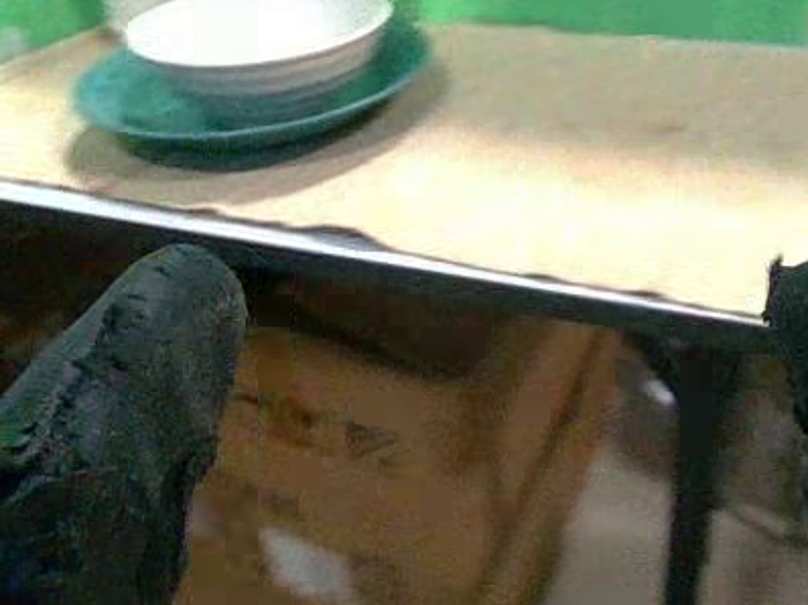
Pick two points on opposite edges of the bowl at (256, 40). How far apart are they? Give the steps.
Physical size ≈ 13.3 cm
Opposite edges: (137, 55), (386, 24)
Size in the image = sqrt((386 - 137)^2 + (55 - 24)^2) = 251 px
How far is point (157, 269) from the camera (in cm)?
9.0
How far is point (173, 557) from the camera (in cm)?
7.6
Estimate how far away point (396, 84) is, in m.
0.469
